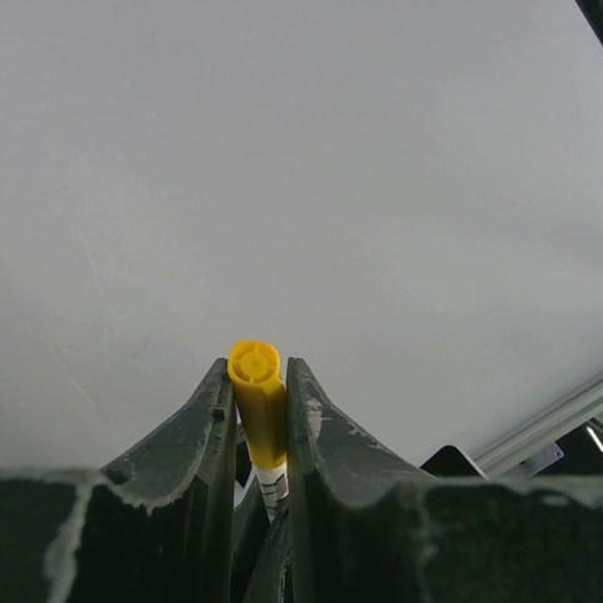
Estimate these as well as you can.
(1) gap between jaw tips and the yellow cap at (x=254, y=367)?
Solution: The straight-line distance between the gripper tips and the yellow cap at (x=254, y=367) is 2.7 cm.
